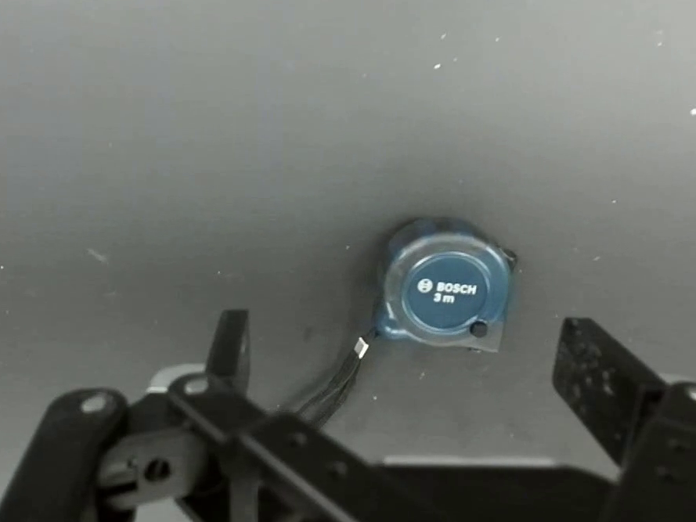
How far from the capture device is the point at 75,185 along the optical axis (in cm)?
27.9

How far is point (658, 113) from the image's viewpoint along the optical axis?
28.4 centimetres

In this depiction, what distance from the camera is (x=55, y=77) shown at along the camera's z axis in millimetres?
264

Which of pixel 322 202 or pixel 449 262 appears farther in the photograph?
pixel 322 202

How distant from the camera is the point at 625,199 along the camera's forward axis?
11.60 inches

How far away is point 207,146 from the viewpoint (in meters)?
0.277

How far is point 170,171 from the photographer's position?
0.279 metres

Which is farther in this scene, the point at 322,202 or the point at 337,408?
the point at 337,408

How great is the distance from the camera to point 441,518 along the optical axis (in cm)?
7.4

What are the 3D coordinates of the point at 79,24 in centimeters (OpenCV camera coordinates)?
(-12.4, -11.0, 25.8)

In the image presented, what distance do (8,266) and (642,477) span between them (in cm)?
30.2

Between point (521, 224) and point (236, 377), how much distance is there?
206 millimetres

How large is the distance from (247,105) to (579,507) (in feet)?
0.753

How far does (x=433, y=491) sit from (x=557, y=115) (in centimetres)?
23.4

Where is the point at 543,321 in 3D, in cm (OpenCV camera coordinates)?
(10.2, 3.2, 31.2)

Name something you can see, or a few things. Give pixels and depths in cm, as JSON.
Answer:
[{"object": "tape", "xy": [450, 286], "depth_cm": 26.7}]

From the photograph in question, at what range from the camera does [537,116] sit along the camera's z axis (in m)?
0.281

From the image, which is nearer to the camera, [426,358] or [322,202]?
[322,202]
